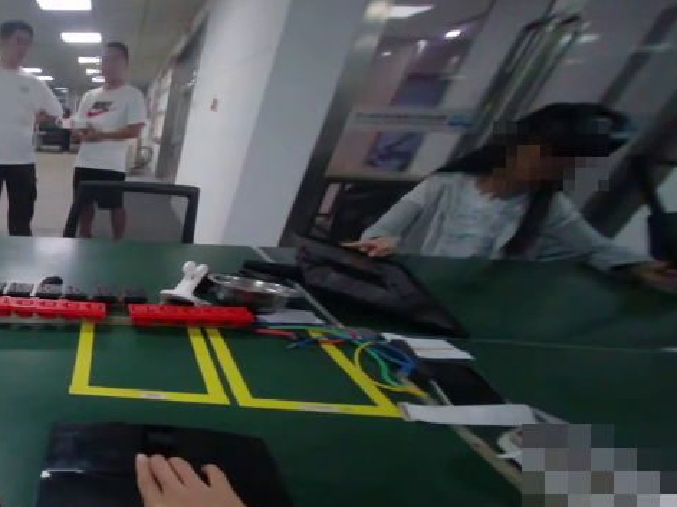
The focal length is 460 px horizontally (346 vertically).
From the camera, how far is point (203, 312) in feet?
2.47

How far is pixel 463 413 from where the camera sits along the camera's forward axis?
0.66 m

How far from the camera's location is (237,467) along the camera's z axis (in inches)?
16.30

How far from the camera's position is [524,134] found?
4.758 ft

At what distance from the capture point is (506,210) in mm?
1834

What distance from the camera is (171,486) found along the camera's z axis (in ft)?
1.09

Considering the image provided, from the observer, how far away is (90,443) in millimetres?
375

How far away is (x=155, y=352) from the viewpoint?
0.64m

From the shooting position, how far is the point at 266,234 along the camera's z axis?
3078mm
